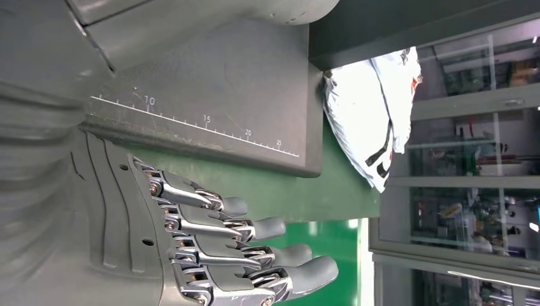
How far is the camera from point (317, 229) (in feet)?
1.46
